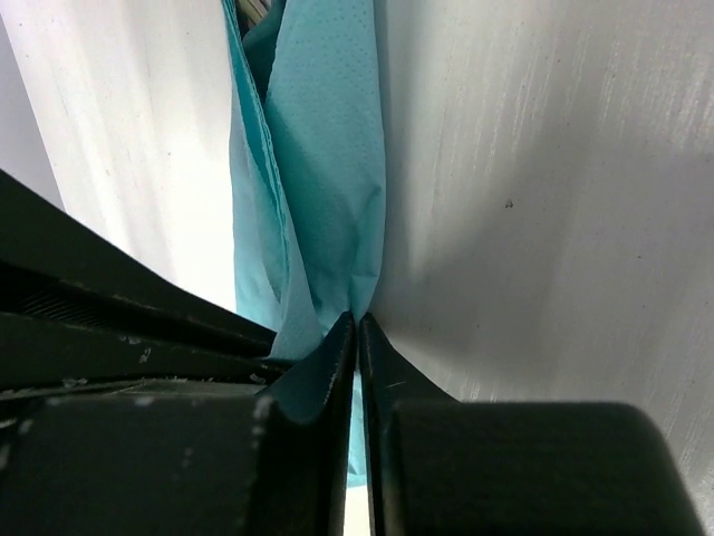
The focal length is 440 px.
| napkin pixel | (x=324, y=179) |
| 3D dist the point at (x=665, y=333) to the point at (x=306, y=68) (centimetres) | 10.8 |
